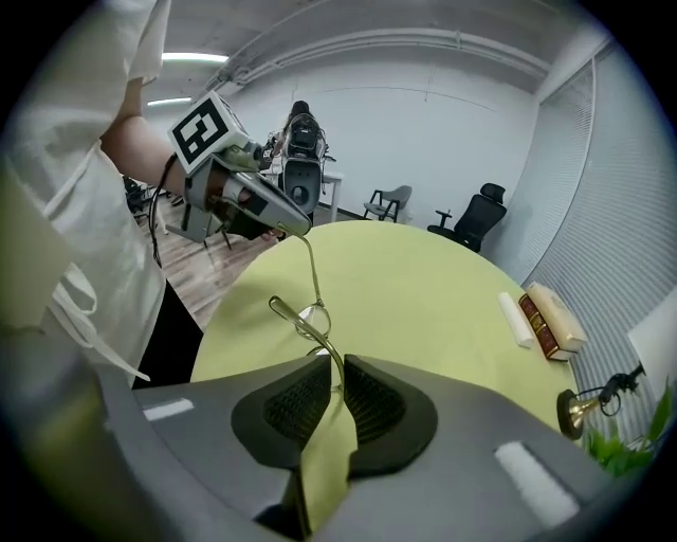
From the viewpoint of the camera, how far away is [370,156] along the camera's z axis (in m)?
2.109

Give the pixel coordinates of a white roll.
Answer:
(514, 318)

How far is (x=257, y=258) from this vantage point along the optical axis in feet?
1.115

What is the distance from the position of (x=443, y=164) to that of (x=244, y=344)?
2.556 meters

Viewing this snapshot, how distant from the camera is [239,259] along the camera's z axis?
1.595 metres

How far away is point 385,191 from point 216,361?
8.817 ft

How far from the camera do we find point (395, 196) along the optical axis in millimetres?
1916

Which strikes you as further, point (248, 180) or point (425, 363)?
point (425, 363)

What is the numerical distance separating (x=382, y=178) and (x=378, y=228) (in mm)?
2145

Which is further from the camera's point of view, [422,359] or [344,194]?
[344,194]

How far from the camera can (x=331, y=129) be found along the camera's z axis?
7.188 feet

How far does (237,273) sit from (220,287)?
0.717 ft

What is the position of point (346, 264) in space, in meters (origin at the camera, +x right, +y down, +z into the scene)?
(0.019, -0.022, 0.366)

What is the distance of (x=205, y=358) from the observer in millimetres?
160

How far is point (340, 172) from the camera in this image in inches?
99.55

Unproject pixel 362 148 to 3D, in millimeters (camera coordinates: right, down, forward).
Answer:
(380, -1963, 2115)

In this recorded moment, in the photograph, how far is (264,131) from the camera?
2.679 m

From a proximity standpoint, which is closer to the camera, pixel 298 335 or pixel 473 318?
pixel 298 335
